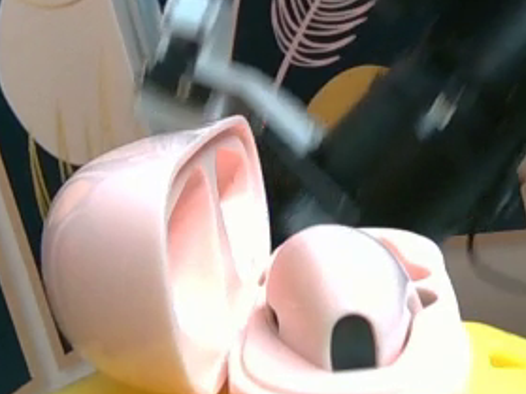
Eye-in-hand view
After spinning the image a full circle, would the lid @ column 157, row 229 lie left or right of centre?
left
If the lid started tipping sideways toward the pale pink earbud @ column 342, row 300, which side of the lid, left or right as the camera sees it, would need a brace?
right
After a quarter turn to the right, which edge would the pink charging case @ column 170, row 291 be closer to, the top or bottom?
top
